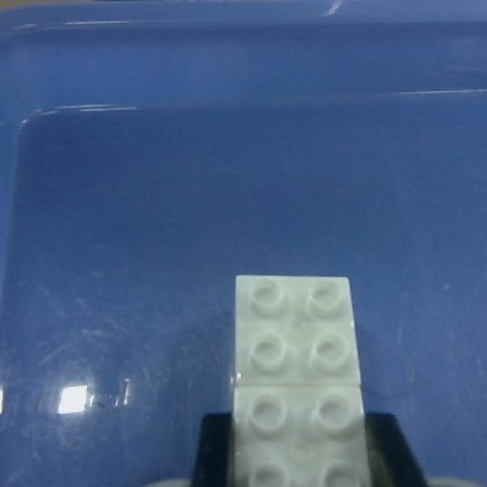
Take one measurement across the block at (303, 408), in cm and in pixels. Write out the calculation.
Actual size ≈ 3.2 cm
Opposite edges: (233, 408), (363, 408)
Size in pixels = 363 − 233 = 130 px
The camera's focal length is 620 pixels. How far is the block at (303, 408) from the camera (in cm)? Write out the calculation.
Distance = focal length × actual size ÷ size in pixels = 620 × 3.2 ÷ 130 = 15.3 cm
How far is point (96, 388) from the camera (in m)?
0.170
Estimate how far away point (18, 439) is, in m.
0.161
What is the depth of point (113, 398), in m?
0.169
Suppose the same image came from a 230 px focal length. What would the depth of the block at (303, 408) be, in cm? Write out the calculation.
Distance = focal length × actual size ÷ size in pixels = 230 × 3.2 ÷ 130 = 5.7 cm
